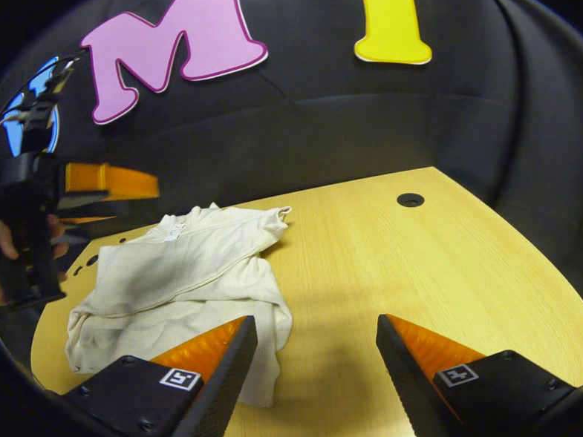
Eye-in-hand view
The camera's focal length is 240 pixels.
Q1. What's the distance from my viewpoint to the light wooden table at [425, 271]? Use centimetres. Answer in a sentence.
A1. From where the picture was taken, the light wooden table at [425, 271] is about 27.7 centimetres away.

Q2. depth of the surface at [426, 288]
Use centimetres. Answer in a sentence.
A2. Measured from the camera, the surface at [426, 288] is 25.2 centimetres away.

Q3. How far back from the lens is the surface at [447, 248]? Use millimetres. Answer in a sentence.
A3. The surface at [447, 248] has a depth from the camera of 298 millimetres.

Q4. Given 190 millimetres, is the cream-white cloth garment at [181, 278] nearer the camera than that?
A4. No

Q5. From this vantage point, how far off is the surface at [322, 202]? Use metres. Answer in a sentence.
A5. Relative to the camera, the surface at [322, 202] sits at a depth of 0.490 metres.

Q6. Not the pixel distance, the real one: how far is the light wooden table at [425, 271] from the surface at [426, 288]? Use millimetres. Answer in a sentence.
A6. The surface at [426, 288] lies at a distance from the light wooden table at [425, 271] of about 34 millimetres.

